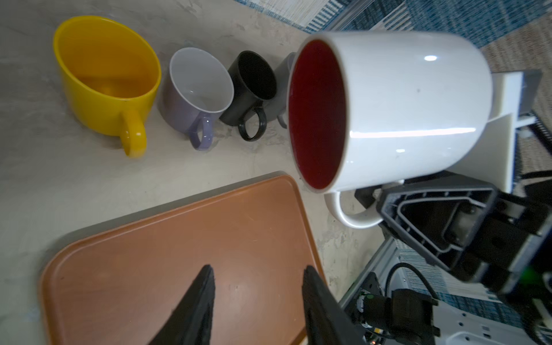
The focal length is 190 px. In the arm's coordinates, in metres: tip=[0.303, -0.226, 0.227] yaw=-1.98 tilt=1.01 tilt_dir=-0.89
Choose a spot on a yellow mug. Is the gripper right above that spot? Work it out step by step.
Yellow mug: pixel (108, 61)
Where the gripper would land: (166, 261)
Error right in the picture ≈ -0.108 m
Error up in the picture ≈ 0.203 m
Picture right, in the arm's axes = (cos(yaw), sin(yaw)) = (cos(-1.98), sin(-1.98)) = (-0.398, -0.917)
Picture up, in the arm's axes = (-sin(yaw), cos(yaw)) = (0.917, -0.398)
Move = error right · picture right + error up · picture up = -0.108 · (-0.398, -0.917) + 0.203 · (0.917, -0.398) = (0.229, 0.018) m
New position = tip + move = (0.303, -0.226) + (0.229, 0.018) = (0.532, -0.208) m
Length of the move = √(0.229² + 0.018²) = 0.230 m
Lined up (within 0.02 m)? 0.230 ≥ 0.02, so no
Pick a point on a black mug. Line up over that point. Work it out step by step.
Black mug: pixel (254, 79)
Where the gripper would land: (166, 261)
Error right in the picture ≈ 0.088 m
Error up in the picture ≈ 0.285 m
Picture right, in the arm's axes = (cos(yaw), sin(yaw)) = (cos(-1.98), sin(-1.98)) = (-0.398, -0.917)
Picture up, in the arm's axes = (-sin(yaw), cos(yaw)) = (0.917, -0.398)
Move = error right · picture right + error up · picture up = 0.088 · (-0.398, -0.917) + 0.285 · (0.917, -0.398) = (0.226, -0.194) m
New position = tip + move = (0.303, -0.226) + (0.226, -0.194) = (0.529, -0.420) m
Length of the move = √(0.226² + (-0.194)²) = 0.298 m
Already lined up (within 0.02 m)? 0.298 ≥ 0.02, so no
